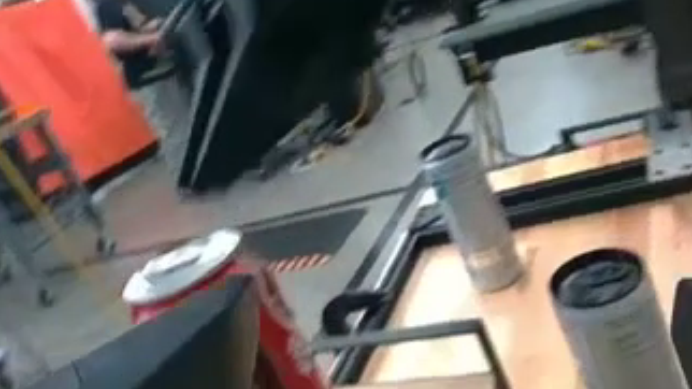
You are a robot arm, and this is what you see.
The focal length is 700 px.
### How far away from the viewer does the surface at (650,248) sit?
It's roughly 64.7 cm from the lens.

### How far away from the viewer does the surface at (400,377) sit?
It's roughly 64.5 cm from the lens.

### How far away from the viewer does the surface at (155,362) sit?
It's roughly 7.6 cm from the lens.

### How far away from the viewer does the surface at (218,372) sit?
It's roughly 9.1 cm from the lens.

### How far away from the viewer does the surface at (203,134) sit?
It's roughly 26.5 cm from the lens.

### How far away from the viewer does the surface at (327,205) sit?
It's roughly 358.0 cm from the lens.

